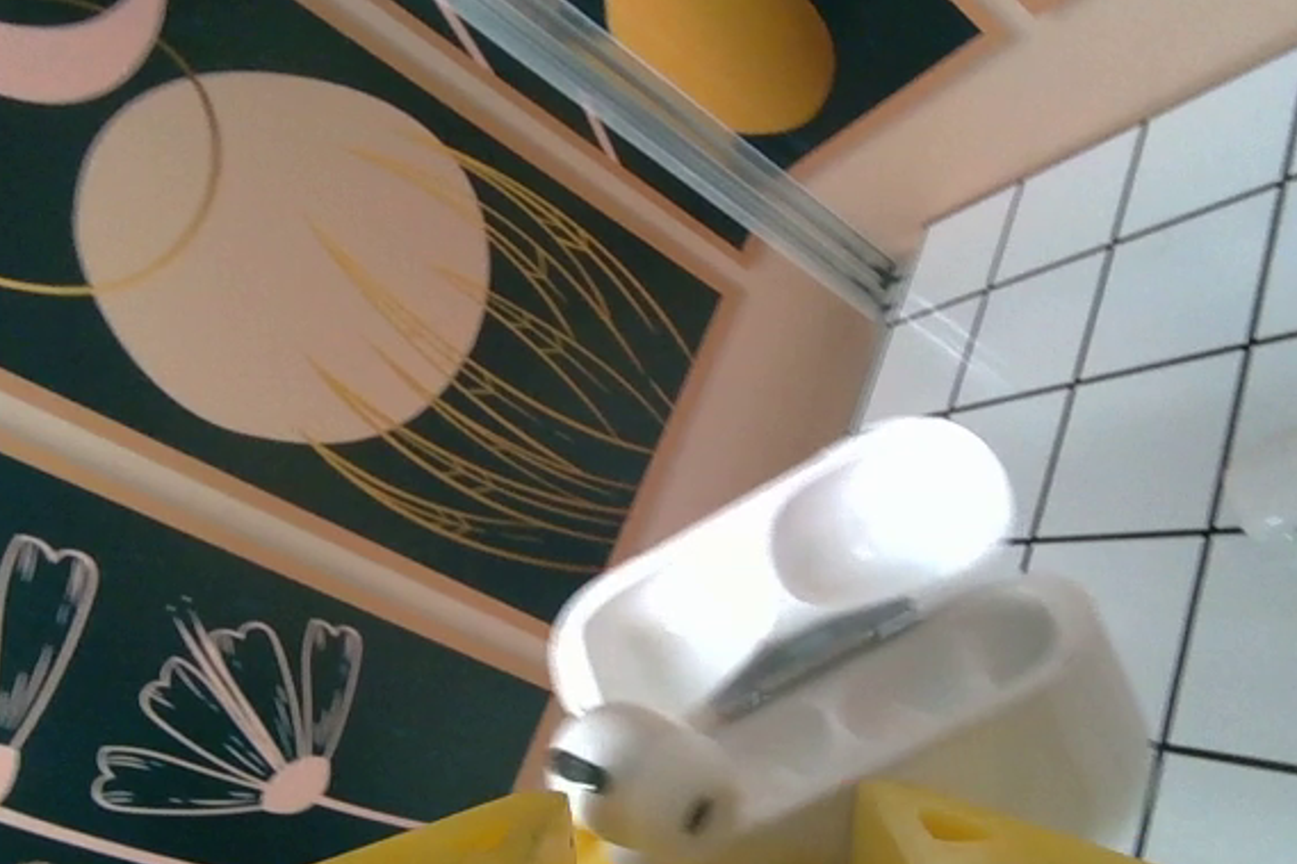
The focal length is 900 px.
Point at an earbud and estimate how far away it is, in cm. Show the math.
Position in the image: (646, 783)
Edges: (551, 750), (735, 812)
Apparent size = sqrt((735 - 551)**2 + (812 - 750)**2) = 194 px
Real size ~ 2.0 cm
Depth = focal length * real size / apparent size = 900 * 2.0 / 194 = 9.3 cm
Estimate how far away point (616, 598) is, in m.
0.11
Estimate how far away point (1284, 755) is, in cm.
33.3
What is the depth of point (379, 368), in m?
0.61
